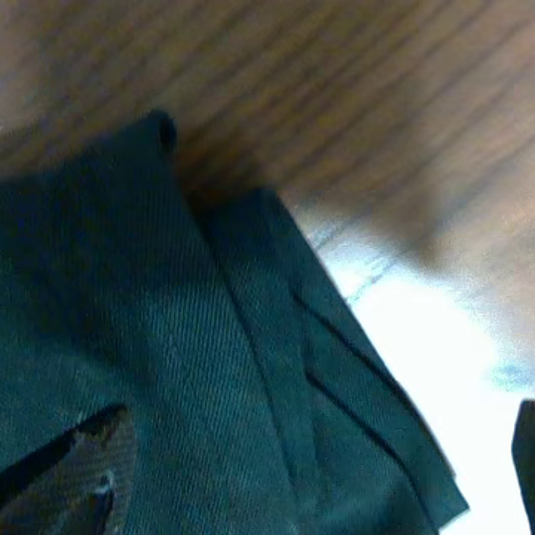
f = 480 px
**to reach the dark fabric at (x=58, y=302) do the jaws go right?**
No.

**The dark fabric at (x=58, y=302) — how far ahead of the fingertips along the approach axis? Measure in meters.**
0.027 m.

